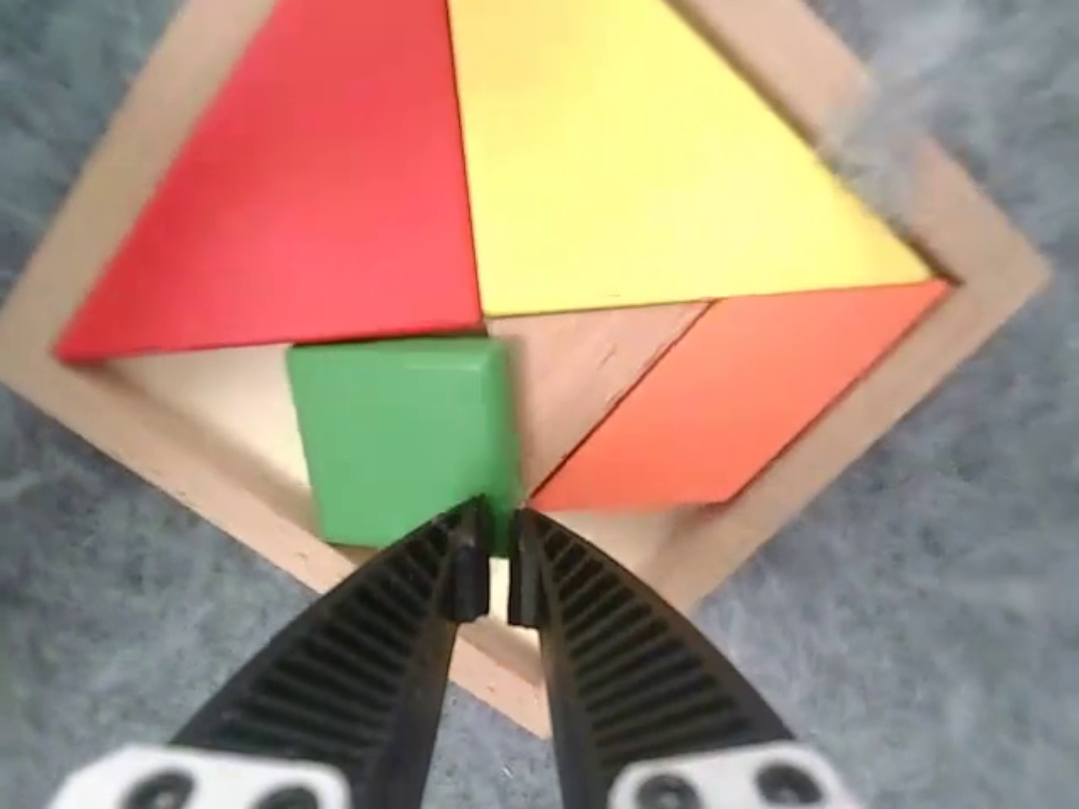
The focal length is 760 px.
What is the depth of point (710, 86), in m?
0.106
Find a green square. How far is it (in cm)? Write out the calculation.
Pixel: (397, 439)
Edges: (304, 456), (518, 440)
Apparent size = √((518 − 304)² + (456 − 440)²) = 215 px
True size ≈ 3.5 cm
Depth = focal length × true size ÷ apparent size = 760 × 3.5 ÷ 215 = 12.4 cm
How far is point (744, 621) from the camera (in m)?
0.147
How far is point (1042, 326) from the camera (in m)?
0.128
